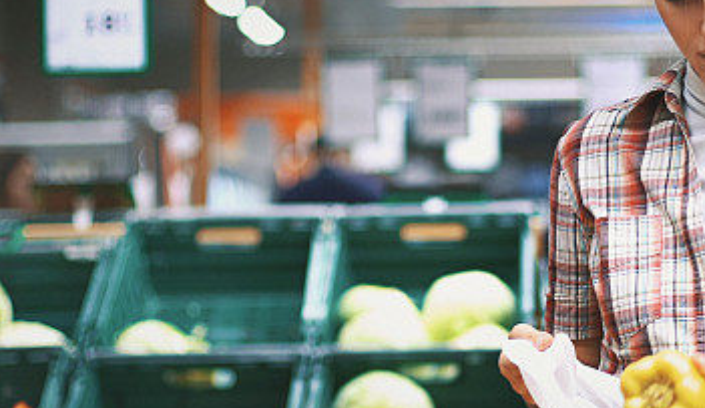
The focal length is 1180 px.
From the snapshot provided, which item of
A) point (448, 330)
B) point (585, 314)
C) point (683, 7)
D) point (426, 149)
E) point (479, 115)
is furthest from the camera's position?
point (426, 149)

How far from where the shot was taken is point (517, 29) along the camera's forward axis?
58.7ft

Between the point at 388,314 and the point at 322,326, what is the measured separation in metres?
0.28

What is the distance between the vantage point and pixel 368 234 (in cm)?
435

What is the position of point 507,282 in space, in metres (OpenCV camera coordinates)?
(0.57, 0.29, 4.35)

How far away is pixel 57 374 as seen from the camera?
3649 millimetres

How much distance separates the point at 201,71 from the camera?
8.55 meters

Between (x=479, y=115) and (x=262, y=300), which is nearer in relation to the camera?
(x=262, y=300)

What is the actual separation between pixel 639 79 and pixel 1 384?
32.3 ft

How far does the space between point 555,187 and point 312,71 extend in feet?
36.7

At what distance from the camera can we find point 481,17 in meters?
16.0

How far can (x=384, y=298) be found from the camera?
4.18 m

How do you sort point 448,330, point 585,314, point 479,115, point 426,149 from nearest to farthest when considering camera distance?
point 585,314 → point 448,330 → point 479,115 → point 426,149

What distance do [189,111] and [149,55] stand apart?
17.7 m

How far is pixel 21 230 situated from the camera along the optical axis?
4.48m

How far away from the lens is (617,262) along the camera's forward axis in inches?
76.7

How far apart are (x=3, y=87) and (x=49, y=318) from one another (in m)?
15.1

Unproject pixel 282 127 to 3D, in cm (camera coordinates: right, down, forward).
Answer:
(-136, -151, 2404)

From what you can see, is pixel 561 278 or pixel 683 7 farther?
pixel 561 278

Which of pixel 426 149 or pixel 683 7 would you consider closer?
pixel 683 7

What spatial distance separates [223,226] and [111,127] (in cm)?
442

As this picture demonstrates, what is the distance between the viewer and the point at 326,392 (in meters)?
3.71

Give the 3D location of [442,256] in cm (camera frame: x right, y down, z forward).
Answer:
(34, 19, 441)
